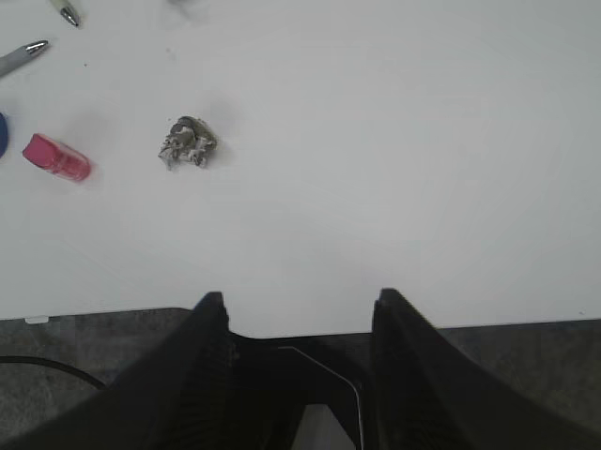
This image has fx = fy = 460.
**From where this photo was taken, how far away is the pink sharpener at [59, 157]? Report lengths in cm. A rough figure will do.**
Close to 31cm.

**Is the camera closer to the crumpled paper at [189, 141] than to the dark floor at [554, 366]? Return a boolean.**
True

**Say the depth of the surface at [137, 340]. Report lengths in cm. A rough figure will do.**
115cm or so.

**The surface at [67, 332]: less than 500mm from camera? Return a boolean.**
False

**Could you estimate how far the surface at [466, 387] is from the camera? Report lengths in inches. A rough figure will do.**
It's about 3in away.

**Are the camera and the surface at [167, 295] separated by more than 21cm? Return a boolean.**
True

